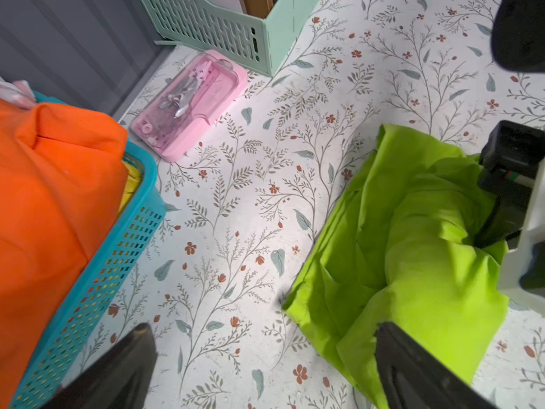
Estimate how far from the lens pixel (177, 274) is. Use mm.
306 mm from the camera.

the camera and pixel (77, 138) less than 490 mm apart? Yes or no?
Yes.

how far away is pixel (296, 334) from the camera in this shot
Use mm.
Maybe 276 mm.

